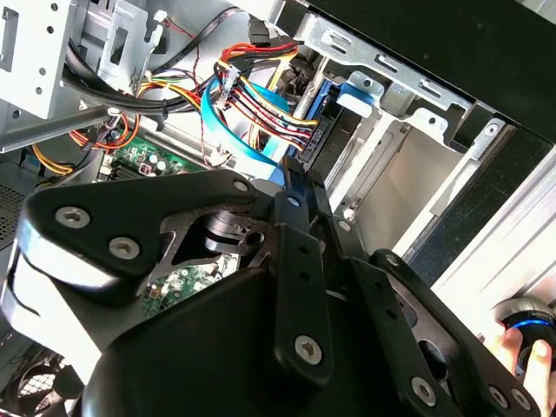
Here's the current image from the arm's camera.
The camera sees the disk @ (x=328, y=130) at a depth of 6.9 inches.
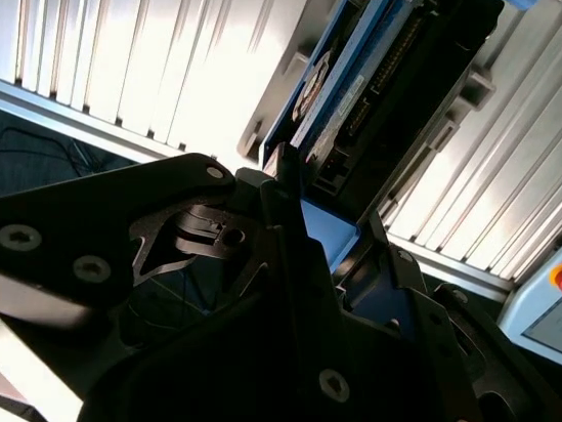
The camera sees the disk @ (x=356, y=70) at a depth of 5.5 inches.
